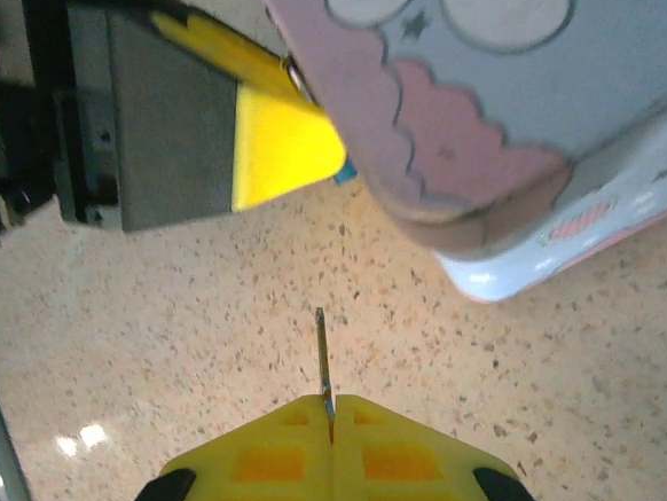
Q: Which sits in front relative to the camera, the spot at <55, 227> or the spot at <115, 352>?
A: the spot at <115, 352>
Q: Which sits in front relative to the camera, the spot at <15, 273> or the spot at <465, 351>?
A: the spot at <465, 351>
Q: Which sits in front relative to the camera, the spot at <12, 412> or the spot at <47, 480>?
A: the spot at <47, 480>
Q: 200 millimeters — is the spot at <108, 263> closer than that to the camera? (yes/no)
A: no
